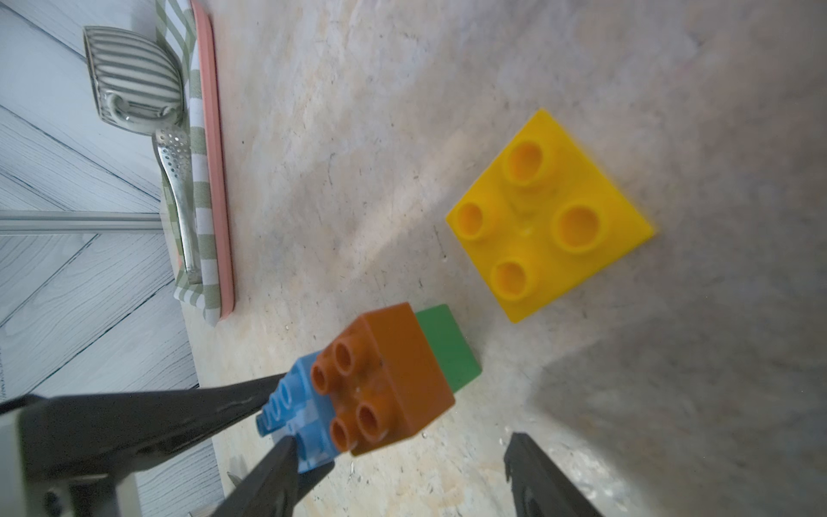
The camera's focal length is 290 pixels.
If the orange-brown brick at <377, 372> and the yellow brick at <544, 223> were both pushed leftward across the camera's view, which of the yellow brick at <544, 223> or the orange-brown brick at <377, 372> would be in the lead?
the orange-brown brick
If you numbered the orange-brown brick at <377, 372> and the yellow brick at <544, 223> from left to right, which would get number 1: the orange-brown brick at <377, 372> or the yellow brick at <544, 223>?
the orange-brown brick
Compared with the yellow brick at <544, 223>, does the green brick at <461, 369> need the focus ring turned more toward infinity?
yes
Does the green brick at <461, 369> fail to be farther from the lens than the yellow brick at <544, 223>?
no
